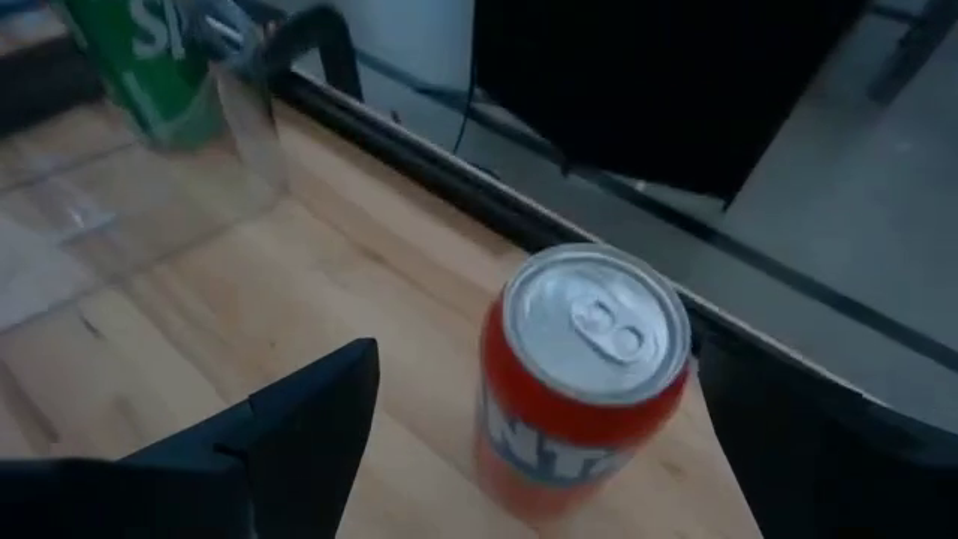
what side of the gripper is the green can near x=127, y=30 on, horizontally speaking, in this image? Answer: left
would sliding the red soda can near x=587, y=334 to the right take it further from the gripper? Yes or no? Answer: yes
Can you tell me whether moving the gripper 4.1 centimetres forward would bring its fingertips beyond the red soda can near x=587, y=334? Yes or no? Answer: yes
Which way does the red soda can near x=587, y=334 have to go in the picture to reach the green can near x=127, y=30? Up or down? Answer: up
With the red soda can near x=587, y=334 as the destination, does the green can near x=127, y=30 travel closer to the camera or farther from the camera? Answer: closer
